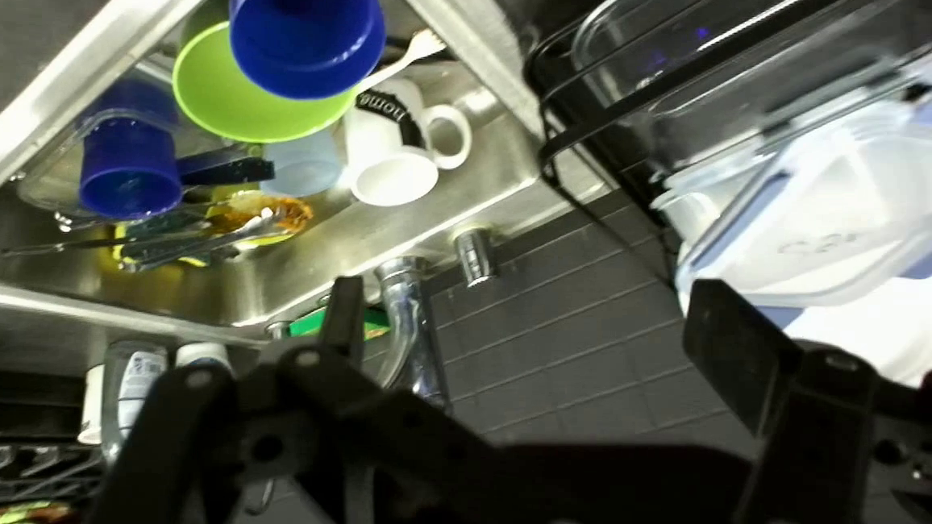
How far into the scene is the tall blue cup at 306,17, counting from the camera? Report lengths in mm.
Roughly 379 mm from the viewpoint.
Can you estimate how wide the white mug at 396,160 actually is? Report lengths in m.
The white mug at 396,160: about 0.125 m.
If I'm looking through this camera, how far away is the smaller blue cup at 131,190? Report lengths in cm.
49.9 cm.
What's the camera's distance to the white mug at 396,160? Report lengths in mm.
I'd estimate 569 mm.
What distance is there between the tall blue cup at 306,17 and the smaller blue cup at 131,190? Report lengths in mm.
They're about 232 mm apart.
